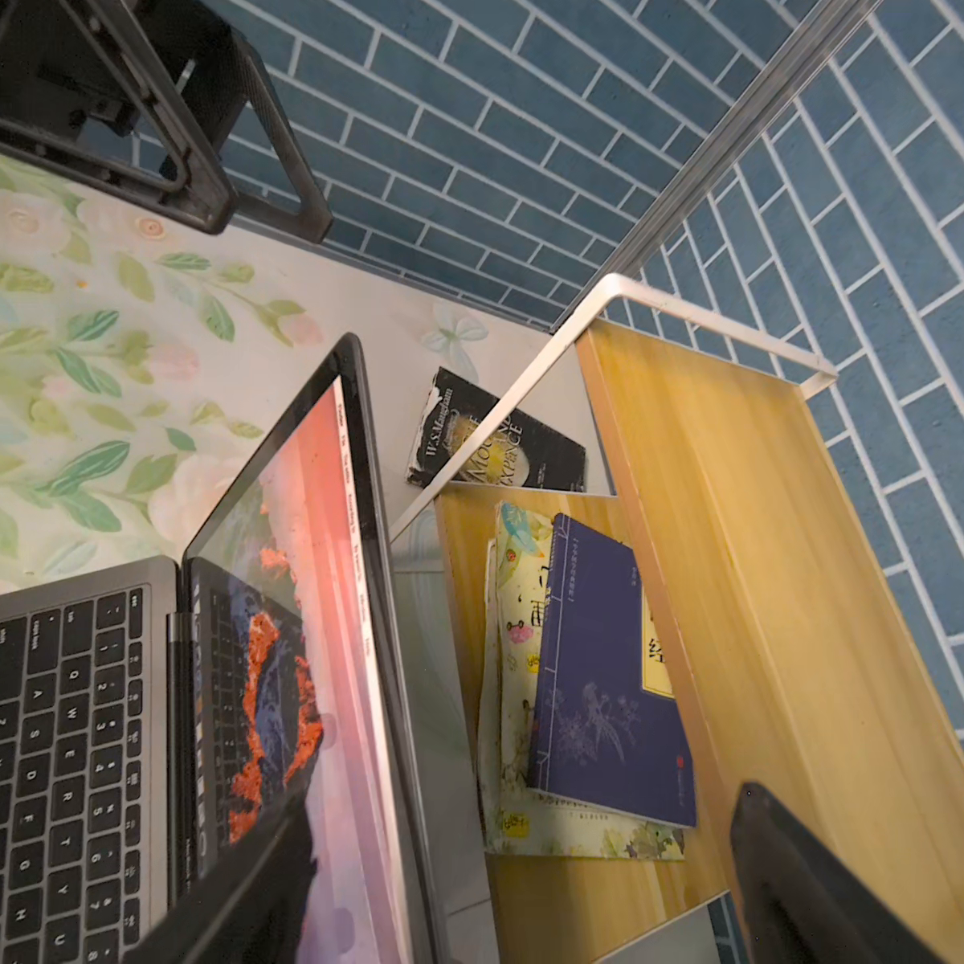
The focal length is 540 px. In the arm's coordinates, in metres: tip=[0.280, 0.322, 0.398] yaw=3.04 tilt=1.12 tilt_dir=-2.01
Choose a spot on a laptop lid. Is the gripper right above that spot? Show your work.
Laptop lid: pixel (287, 573)
Spot straight below the gripper: (193, 842)
Offset right in the image ≈ -0.020 m, after correcting for the viewing angle (in raw pixels, the point is right of the landing spot)
Offset up in the image ≈ 0.089 m
Image right, in the arm's axes = (cos(yaw), sin(yaw)) = (cos(3.04), sin(3.04)) = (-0.995, 0.101)
Image up, in the arm's axes = (-sin(yaw), cos(yaw)) = (-0.101, -0.995)
Move = offset right × image right + offset up × image up = -0.020 × (-0.995, 0.101) + 0.089 × (-0.101, -0.995) = (0.011, -0.091) m
New position = tip + move = (0.280, 0.322) + (0.011, -0.091) = (0.291, 0.231) m
Length of the move = √(0.011² + (-0.091)²) = 0.092 m
Lined up (within 0.02 m)? 0.092 ≥ 0.02, so no
